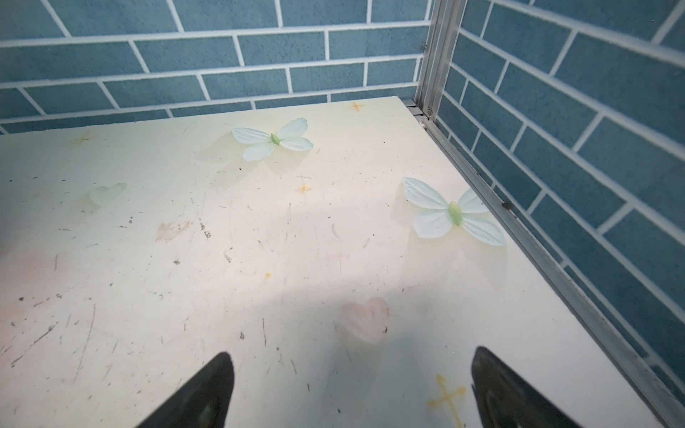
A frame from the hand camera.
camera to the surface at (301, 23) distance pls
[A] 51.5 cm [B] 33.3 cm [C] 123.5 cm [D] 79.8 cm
[B]
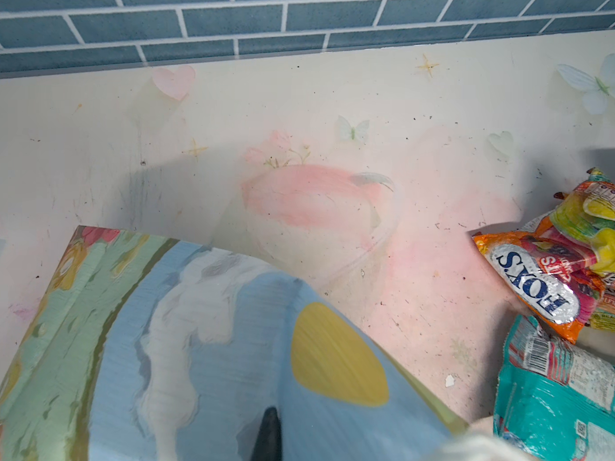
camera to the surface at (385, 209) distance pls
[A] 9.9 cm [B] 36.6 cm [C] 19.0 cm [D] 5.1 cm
[B]
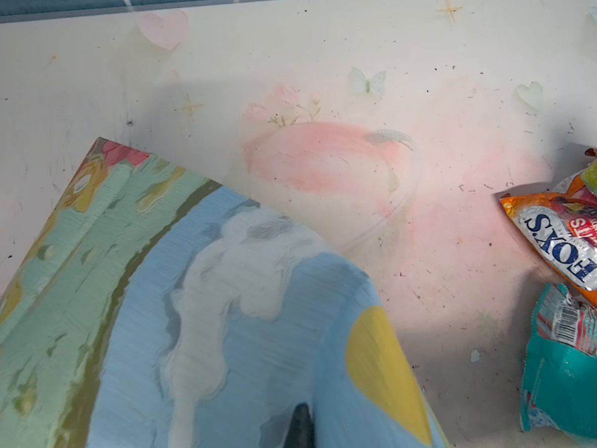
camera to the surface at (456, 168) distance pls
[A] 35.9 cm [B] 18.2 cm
[A]
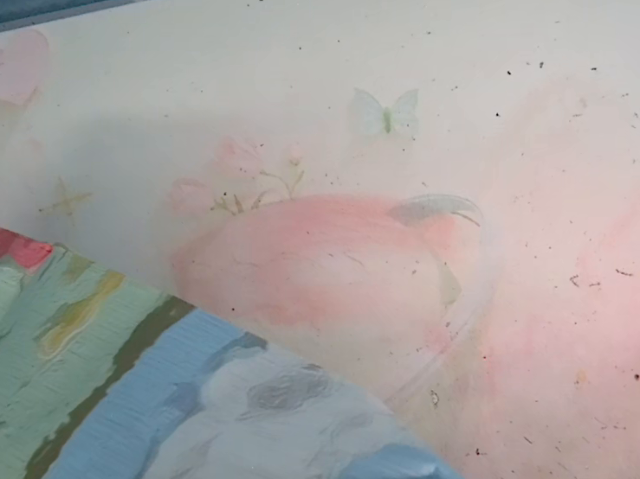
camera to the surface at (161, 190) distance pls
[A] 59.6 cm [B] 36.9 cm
[B]
